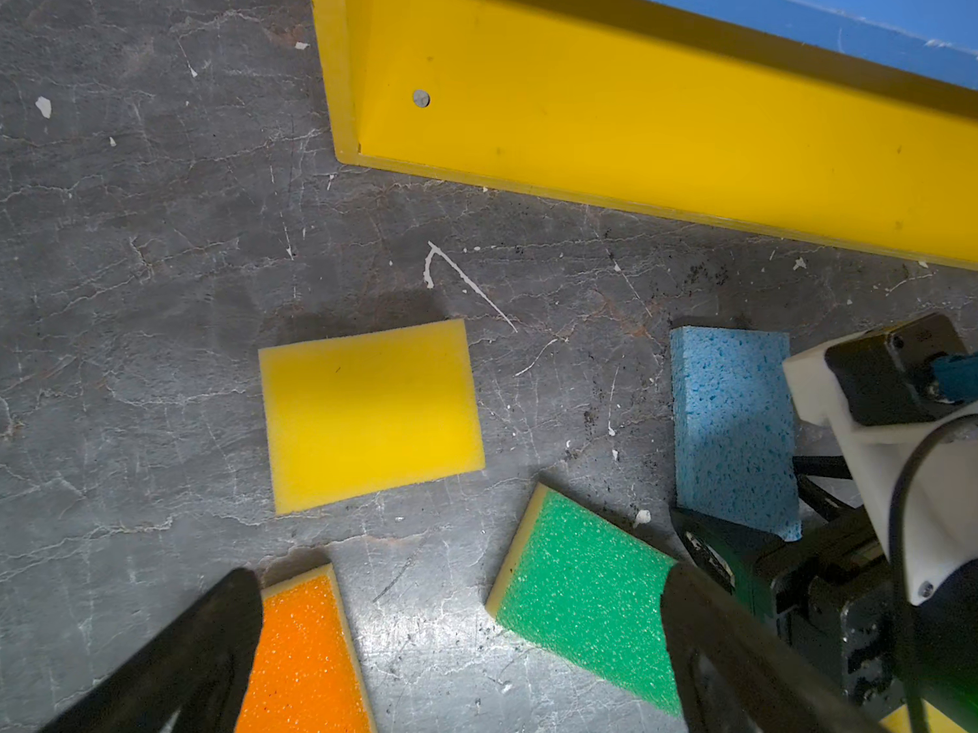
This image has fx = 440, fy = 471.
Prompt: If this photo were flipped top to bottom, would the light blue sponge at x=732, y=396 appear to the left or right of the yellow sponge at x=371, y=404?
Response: Right.

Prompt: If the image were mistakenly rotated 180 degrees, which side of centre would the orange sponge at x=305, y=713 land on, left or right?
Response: Right.

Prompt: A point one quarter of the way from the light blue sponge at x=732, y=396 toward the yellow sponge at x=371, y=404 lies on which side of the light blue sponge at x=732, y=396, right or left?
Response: Left.

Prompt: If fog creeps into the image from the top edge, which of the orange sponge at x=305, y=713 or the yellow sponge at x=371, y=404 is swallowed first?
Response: The yellow sponge.

